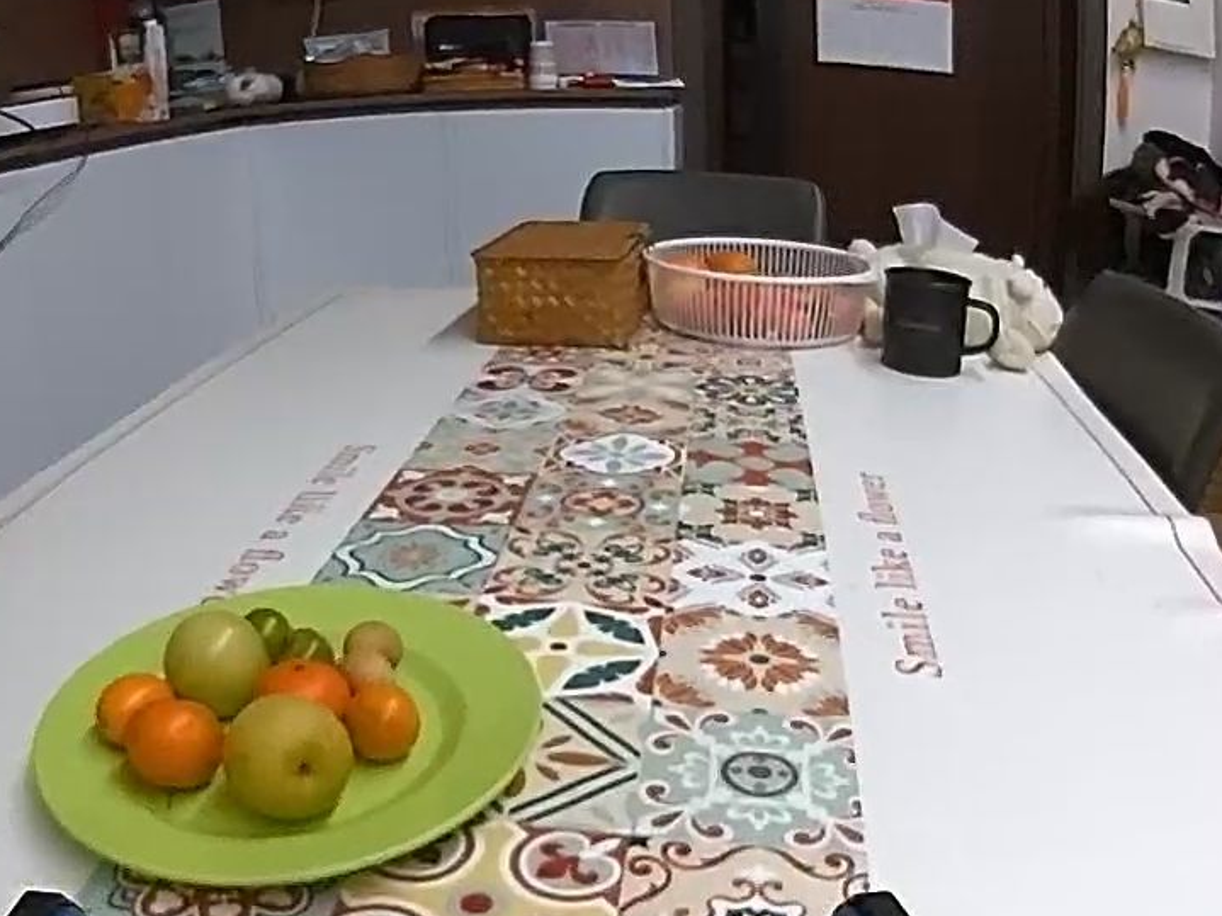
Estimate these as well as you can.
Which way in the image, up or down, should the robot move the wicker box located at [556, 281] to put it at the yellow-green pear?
down
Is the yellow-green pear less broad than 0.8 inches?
no
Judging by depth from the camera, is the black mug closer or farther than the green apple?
farther
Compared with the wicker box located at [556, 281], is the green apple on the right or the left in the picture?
left
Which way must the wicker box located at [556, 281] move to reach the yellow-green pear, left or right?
left
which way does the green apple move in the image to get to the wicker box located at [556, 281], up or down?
up
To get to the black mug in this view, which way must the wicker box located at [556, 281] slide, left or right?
right
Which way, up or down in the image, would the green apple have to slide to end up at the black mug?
up
